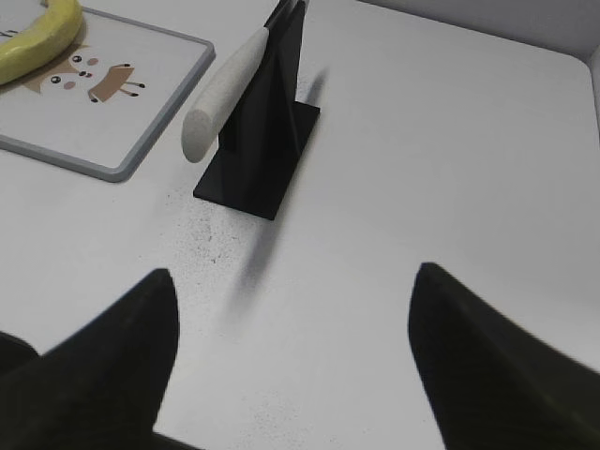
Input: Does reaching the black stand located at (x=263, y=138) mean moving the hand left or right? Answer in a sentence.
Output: Aligning the TCP with the black stand located at (x=263, y=138) requires a shift to the left.
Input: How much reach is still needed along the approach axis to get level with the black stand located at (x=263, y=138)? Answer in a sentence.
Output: The remaining forward travel before the fingers are even with the black stand located at (x=263, y=138) is 11.7 inches.
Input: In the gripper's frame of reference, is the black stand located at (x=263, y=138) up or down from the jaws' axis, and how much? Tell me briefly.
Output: Move the gripper 1.5 inches down.
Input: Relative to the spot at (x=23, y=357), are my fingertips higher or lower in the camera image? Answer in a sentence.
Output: The fingertips are higher in the camera image.
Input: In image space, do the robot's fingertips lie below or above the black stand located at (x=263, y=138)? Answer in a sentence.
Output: The robot's fingertips appear below the black stand located at (x=263, y=138) in the image.
